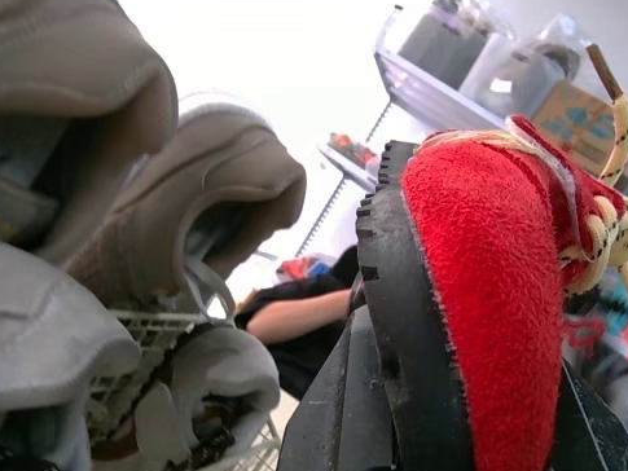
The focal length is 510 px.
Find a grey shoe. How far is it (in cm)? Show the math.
Pixel: (223, 188)
Edges: (134, 308), (270, 129)
Size in the image = sqrt((270 - 134)^2 + (308 - 129)^2) = 225 px
Real size: about 11.5 cm
Depth = focal length * real size / size in the image = 510 * 11.5 / 225 = 26.1 cm
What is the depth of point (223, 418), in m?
0.259
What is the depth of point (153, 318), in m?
0.259
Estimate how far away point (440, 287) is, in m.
0.060
